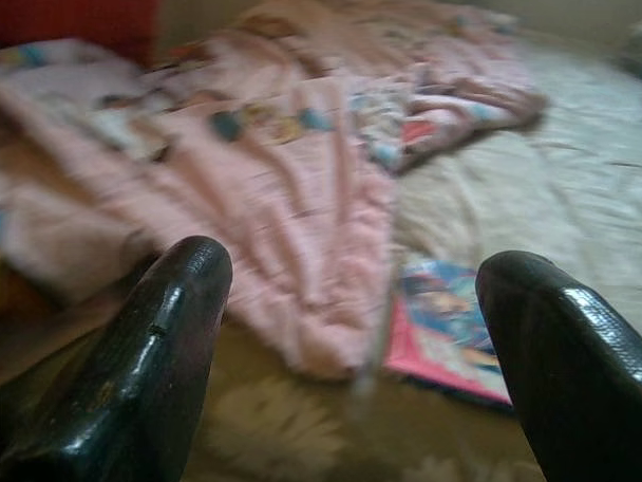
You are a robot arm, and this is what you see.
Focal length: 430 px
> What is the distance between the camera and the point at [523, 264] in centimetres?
8.6 centimeters
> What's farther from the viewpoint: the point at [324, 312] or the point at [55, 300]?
the point at [324, 312]
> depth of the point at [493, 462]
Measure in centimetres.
32.2 centimeters
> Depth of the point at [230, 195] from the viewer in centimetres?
40.2 centimeters
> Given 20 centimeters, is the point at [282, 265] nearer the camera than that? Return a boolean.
false
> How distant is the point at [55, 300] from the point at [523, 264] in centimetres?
31.7 centimeters
